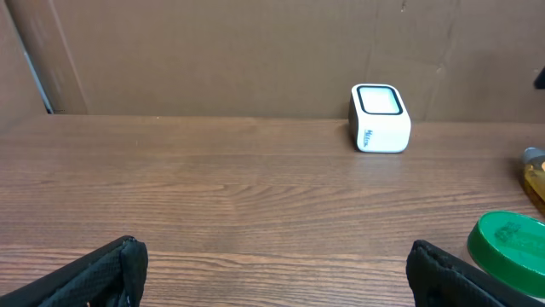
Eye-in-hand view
shallower of the point at x=258, y=190 and the point at x=334, y=108: The point at x=258, y=190.
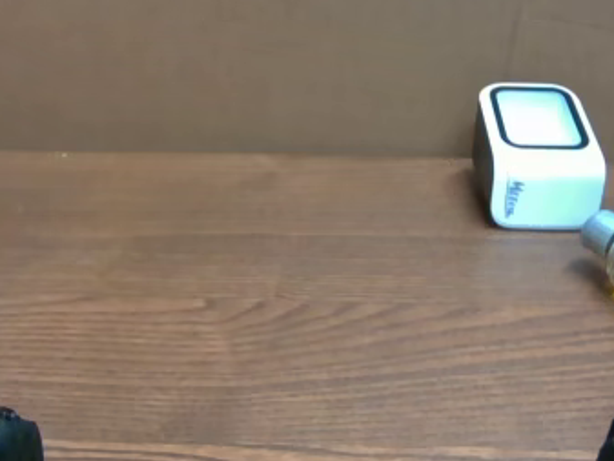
shallower of the point at x=194, y=219 and the point at x=143, y=126: The point at x=194, y=219.
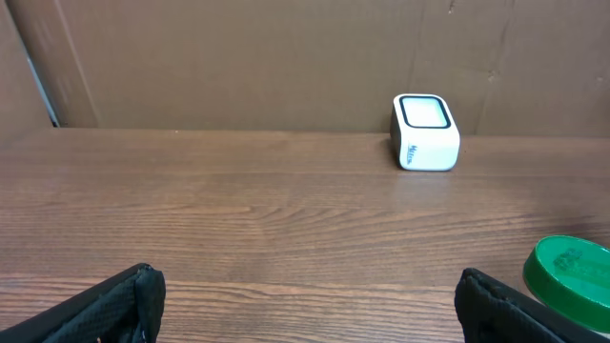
shallower of the point at x=455, y=214 and the point at x=422, y=73: The point at x=455, y=214.
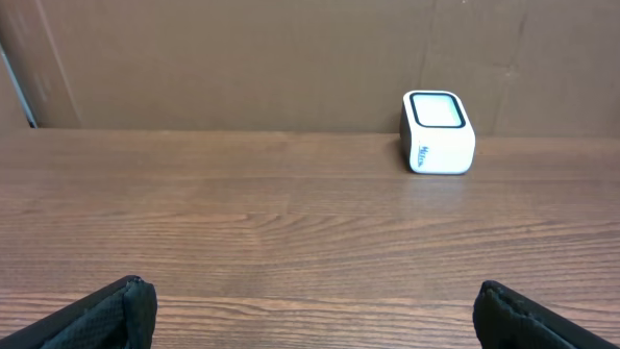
shallower of the point at x=592, y=141 and the point at x=497, y=178: The point at x=497, y=178.
